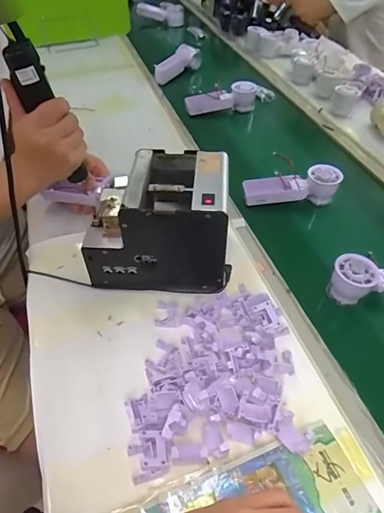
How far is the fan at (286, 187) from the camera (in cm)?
69.5
